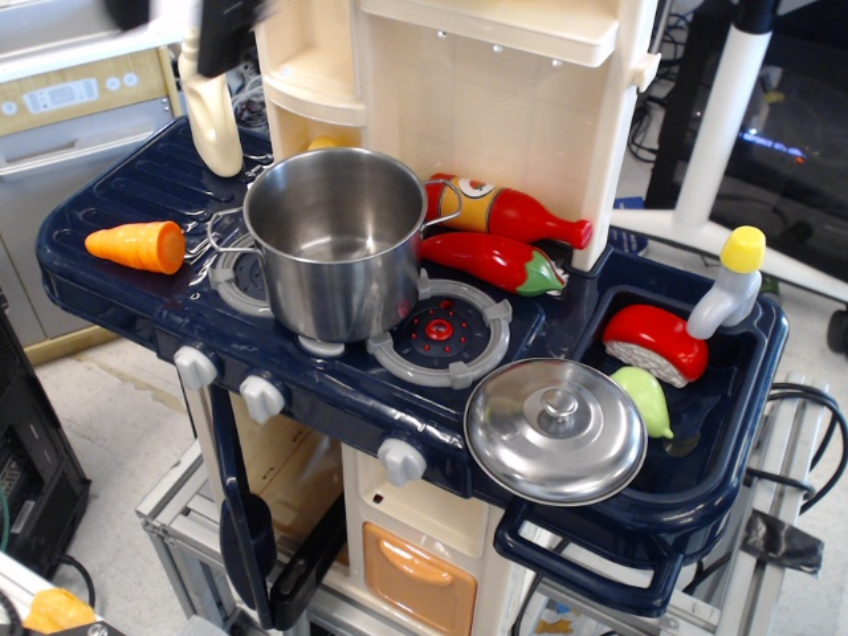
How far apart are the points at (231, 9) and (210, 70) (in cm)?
3.3
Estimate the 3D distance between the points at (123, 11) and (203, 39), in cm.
5.3
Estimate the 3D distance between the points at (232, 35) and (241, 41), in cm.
0.7
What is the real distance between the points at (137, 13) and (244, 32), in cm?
5.9
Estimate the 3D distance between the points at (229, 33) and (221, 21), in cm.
0.7
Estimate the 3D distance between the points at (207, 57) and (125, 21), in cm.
5.5
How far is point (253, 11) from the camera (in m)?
0.351
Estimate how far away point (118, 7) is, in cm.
37.9
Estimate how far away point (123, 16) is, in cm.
38.5
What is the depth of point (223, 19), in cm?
34.9
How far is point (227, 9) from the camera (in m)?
0.347
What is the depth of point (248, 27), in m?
0.375
